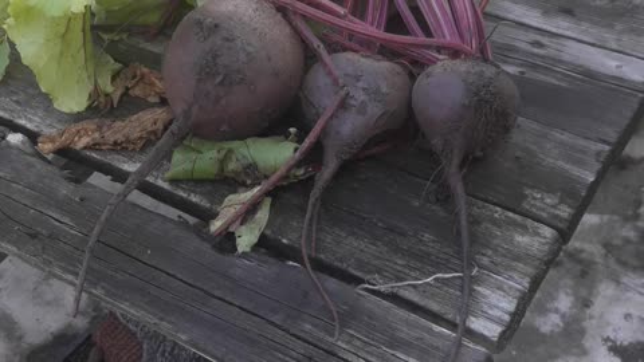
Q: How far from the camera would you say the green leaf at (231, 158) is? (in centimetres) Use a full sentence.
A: The depth of the green leaf at (231, 158) is 74.0 centimetres.
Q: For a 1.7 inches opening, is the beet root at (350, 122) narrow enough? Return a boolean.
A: false
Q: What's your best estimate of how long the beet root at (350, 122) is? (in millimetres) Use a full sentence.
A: The span of the beet root at (350, 122) along its longest direction is 186 millimetres.
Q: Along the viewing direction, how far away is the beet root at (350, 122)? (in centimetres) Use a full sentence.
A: Relative to the camera, the beet root at (350, 122) sits at a depth of 72.3 centimetres.
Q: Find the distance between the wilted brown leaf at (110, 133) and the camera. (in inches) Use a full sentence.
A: Measured from the camera, the wilted brown leaf at (110, 133) is 30.8 inches away.
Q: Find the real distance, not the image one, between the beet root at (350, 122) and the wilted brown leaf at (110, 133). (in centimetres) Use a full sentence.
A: In the real scene, the beet root at (350, 122) and the wilted brown leaf at (110, 133) are separated by 18.1 centimetres, point to point.
